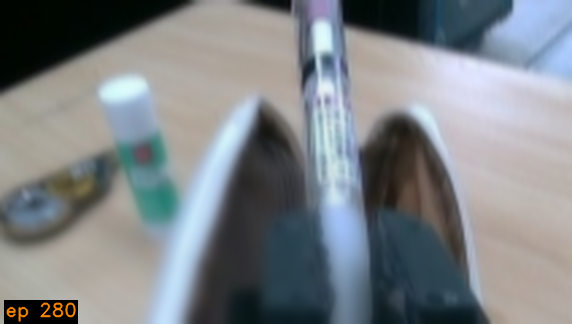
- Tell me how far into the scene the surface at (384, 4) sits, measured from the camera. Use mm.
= 1520
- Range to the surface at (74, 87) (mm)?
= 541
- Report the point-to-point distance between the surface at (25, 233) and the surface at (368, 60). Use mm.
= 312
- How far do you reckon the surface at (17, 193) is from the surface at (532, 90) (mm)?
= 374
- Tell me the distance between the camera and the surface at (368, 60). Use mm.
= 521
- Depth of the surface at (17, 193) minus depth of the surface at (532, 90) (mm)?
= -68
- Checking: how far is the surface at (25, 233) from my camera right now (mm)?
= 359
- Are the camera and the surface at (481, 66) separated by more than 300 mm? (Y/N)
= Y
